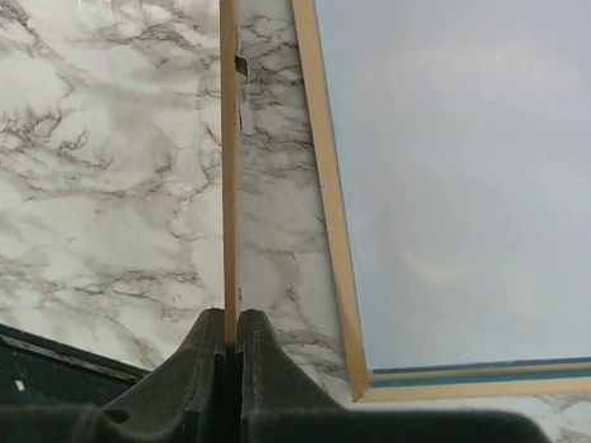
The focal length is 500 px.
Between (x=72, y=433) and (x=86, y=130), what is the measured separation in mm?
424

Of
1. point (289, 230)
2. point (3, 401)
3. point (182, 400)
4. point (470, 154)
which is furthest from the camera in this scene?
point (3, 401)

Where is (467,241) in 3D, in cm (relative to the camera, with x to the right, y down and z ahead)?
(13.4, 1.6, 39.8)

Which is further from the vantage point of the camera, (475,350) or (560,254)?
(475,350)

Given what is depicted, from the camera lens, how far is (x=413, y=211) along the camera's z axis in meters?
0.397

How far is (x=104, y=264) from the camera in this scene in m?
0.445

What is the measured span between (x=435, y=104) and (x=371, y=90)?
0.046 meters

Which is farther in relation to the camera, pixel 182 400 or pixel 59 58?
pixel 59 58

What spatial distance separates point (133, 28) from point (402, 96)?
0.211 m

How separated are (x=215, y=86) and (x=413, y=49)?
149mm

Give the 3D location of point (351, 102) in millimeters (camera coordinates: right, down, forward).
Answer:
(41, -88, 380)

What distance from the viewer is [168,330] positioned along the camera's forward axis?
0.455 metres

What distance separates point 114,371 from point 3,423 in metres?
0.497

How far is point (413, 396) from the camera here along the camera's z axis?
42.3 cm

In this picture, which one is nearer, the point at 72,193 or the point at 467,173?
the point at 467,173

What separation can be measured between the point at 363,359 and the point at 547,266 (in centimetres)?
16.1

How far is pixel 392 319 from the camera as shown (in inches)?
16.70

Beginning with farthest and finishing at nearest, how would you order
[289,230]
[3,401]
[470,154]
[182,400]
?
[3,401] → [289,230] → [470,154] → [182,400]

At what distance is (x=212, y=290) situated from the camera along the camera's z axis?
0.438 meters

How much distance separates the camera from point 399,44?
365 mm

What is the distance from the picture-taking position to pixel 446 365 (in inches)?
16.88

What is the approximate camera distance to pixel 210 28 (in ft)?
1.237

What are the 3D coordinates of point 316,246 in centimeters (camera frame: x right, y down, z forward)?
(1.7, 2.1, 41.4)
